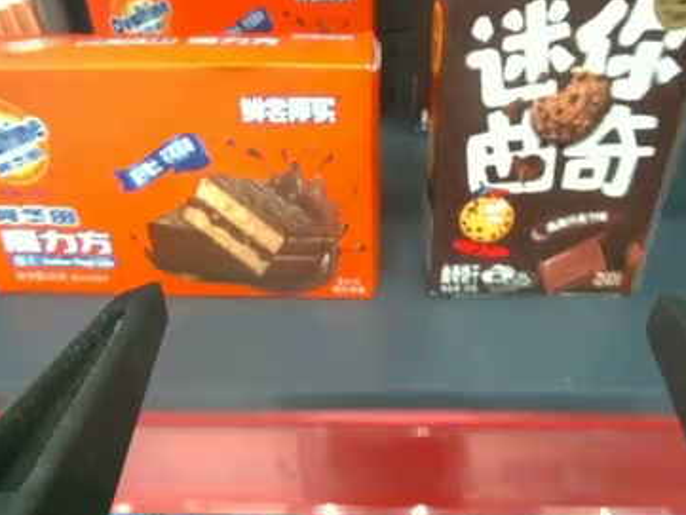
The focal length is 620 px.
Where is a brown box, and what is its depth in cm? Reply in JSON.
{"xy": [567, 73], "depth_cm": 21.0}
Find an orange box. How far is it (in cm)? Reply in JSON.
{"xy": [149, 158], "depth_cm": 23.4}
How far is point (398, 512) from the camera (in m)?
0.233
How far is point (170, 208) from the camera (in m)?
0.247
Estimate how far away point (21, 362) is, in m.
0.249
